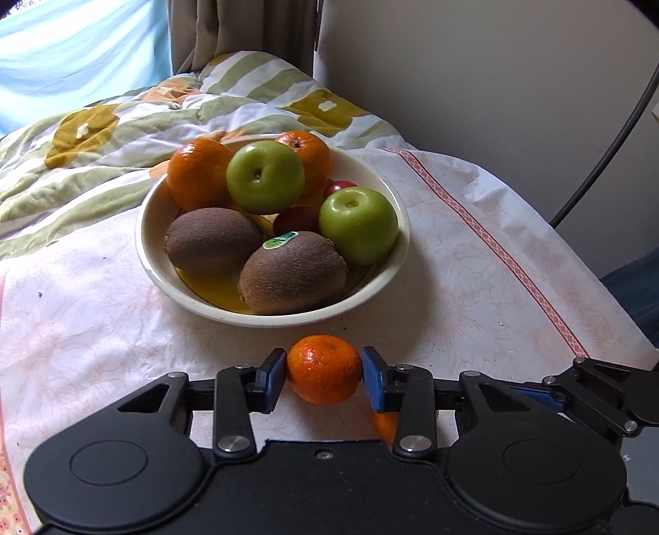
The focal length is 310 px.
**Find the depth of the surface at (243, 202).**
Roughly 194 millimetres from the viewpoint.

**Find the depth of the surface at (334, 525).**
Roughly 41 millimetres from the viewpoint.

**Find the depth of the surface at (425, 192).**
Roughly 306 millimetres from the viewpoint.

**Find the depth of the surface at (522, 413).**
Roughly 65 millimetres from the viewpoint.

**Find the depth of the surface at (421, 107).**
Roughly 822 millimetres from the viewpoint.

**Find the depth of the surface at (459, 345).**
Roughly 204 millimetres from the viewpoint.

